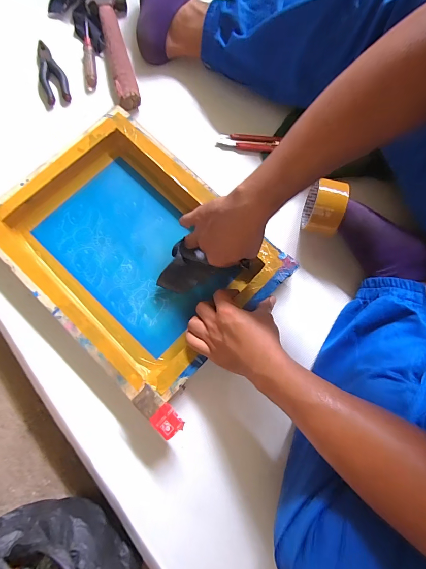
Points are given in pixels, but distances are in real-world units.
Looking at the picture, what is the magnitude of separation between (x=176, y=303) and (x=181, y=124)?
1.117 ft

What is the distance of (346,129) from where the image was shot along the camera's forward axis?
1.062ft

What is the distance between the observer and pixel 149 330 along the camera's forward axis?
493 mm

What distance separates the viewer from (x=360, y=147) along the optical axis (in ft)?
1.105

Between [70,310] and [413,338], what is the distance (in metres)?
0.481

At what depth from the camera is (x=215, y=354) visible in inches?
17.13

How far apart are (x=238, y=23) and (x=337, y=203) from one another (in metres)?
0.334

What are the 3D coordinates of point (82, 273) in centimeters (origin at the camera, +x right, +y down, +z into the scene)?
(-21.3, -1.8, 50.6)

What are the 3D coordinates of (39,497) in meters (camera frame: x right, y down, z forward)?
(-0.273, 0.334, 0.474)

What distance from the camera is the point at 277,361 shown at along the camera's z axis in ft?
1.250

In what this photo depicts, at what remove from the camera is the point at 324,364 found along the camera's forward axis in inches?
18.73

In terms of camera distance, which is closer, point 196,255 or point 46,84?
point 196,255

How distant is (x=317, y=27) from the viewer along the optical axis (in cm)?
47.1

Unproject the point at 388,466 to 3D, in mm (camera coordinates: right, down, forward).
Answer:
(160, 167, 289)

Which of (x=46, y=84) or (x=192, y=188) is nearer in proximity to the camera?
(x=192, y=188)

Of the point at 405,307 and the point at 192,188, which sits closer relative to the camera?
the point at 405,307

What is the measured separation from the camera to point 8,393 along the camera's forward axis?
1.679ft

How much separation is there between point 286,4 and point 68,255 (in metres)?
0.507

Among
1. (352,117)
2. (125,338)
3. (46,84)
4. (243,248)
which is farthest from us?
(46,84)

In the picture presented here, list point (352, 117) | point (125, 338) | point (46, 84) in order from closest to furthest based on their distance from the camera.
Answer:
point (352, 117) < point (125, 338) < point (46, 84)

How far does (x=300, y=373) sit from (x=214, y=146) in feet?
1.402

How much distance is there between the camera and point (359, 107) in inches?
12.08

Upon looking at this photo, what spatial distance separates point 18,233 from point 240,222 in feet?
1.188
